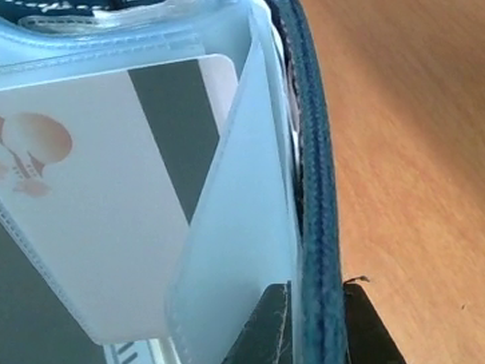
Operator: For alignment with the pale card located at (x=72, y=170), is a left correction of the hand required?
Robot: yes
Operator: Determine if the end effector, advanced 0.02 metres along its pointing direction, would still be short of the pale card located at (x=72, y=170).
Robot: yes
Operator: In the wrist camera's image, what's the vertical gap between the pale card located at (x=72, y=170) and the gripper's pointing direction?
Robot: up by 0.007 metres
